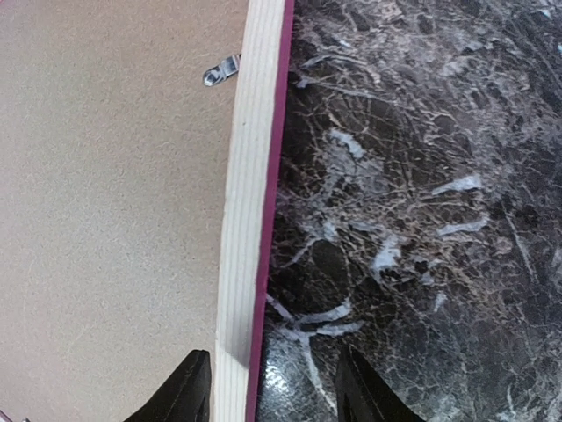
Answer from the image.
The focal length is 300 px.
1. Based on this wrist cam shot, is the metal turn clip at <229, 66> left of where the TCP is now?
yes
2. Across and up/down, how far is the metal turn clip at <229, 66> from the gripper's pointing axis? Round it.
left by 2 cm, up by 9 cm
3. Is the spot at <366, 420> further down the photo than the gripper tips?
yes
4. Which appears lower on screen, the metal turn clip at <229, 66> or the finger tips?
the finger tips
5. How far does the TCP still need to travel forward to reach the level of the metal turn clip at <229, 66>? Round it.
6 cm
